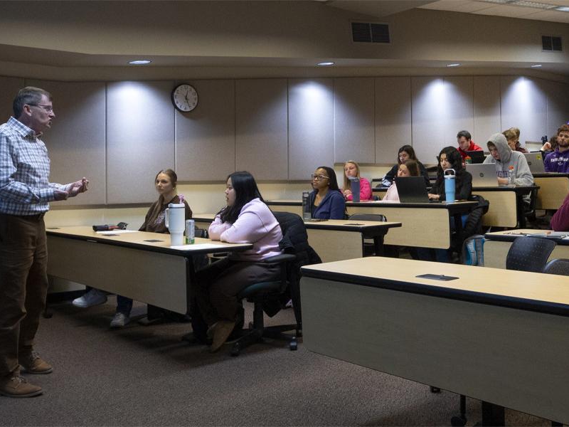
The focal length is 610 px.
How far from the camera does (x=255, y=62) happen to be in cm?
706

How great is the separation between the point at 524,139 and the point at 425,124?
7.43 feet

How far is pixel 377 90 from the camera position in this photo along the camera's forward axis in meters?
8.44

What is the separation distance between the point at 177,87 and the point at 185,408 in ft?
15.5

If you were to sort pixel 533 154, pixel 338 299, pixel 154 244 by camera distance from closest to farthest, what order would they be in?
pixel 338 299 < pixel 154 244 < pixel 533 154

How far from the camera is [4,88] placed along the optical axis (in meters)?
6.02

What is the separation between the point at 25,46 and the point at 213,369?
3.53m

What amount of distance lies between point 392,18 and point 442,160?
2282mm

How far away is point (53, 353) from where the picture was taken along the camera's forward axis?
13.8 ft

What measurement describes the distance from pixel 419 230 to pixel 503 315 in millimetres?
4016

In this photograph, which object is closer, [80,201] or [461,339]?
[461,339]

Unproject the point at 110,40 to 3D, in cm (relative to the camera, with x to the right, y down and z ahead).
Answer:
(-168, -168, 594)

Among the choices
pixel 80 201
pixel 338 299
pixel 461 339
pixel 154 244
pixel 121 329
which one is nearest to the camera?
pixel 461 339

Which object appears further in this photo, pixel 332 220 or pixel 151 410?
pixel 332 220

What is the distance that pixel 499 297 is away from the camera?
202 cm

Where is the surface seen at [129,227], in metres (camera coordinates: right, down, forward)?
(-1.73, 0.15, 6.82)

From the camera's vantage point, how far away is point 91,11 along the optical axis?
582 cm

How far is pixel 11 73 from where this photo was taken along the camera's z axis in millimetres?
6066

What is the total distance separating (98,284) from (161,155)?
2.49 metres

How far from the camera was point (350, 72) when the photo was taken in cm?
817

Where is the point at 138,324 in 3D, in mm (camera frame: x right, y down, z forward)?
(-1202, 910, 5049)

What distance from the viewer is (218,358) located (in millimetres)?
3992

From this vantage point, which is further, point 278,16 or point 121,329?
point 278,16
